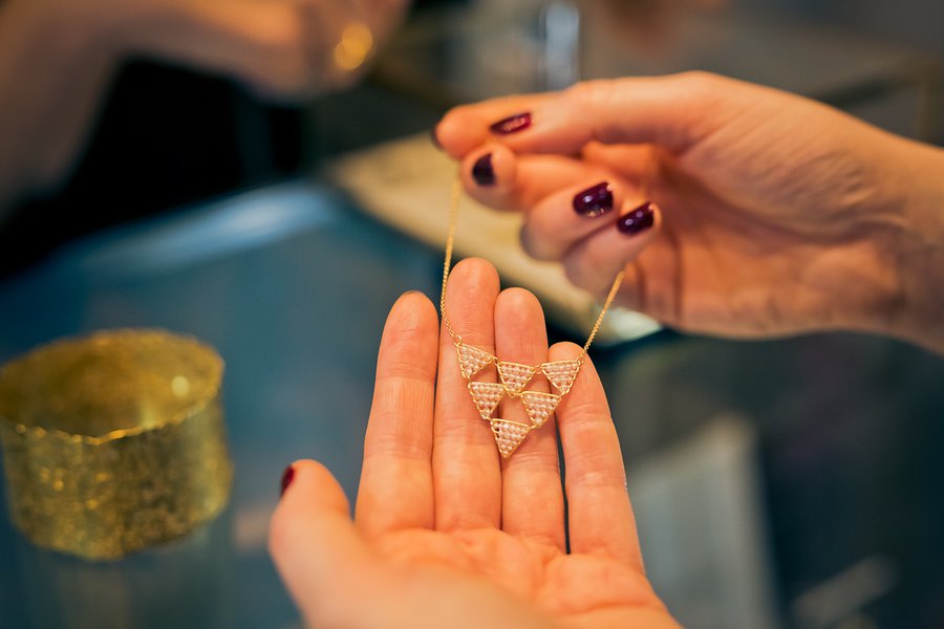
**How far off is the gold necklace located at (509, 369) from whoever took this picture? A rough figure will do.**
about 37 cm

